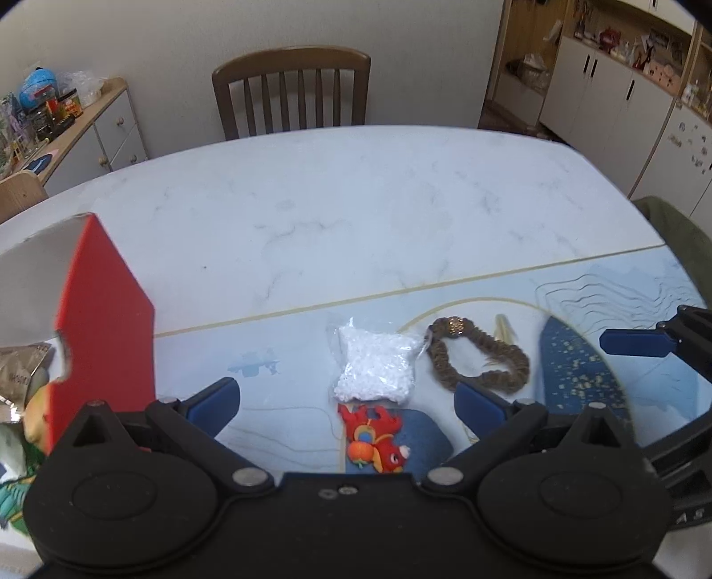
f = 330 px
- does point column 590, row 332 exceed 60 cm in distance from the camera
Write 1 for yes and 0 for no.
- 0
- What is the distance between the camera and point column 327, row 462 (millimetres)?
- 190 mm
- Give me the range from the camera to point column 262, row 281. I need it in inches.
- 10.6 in
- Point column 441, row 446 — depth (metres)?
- 0.196 m
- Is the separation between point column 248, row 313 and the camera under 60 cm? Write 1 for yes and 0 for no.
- 1
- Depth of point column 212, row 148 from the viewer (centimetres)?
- 40.1 cm
